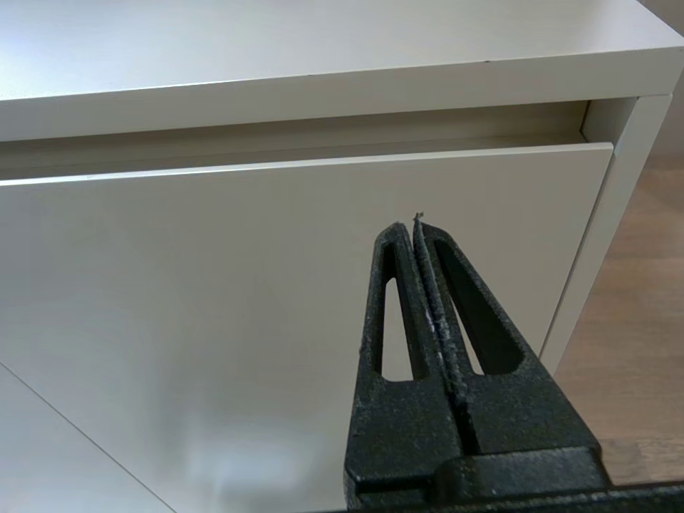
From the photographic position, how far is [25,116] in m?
0.269

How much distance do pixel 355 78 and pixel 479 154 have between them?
0.090 meters

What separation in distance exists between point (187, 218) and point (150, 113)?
8.5 centimetres

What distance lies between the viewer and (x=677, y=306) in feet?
3.701

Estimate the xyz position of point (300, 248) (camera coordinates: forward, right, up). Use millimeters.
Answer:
(349, -32, 7)

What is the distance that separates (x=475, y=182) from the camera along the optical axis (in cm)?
29.4

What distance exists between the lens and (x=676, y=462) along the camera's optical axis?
2.859 ft

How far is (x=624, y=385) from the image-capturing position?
39.64 inches

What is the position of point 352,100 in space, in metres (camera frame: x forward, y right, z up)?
(0.257, 0.005, 0.088)

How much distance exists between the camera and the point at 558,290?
0.375m

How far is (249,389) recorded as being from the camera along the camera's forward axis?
0.490 m

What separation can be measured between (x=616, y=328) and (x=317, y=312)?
0.994 metres

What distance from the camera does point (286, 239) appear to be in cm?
34.3

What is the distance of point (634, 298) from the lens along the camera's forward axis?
1154mm

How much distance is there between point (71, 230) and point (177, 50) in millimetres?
155

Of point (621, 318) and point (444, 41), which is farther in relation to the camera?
point (621, 318)

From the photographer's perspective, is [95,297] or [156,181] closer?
[156,181]

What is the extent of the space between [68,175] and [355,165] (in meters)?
0.191

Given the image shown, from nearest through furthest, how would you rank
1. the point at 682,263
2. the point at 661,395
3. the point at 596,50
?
the point at 596,50 → the point at 661,395 → the point at 682,263

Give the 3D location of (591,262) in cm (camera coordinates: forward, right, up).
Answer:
(34.7, 19.2, -0.4)

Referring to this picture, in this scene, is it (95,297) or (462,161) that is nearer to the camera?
(462,161)

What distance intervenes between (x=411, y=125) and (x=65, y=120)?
0.207 metres

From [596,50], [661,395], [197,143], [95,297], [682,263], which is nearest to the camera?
[596,50]
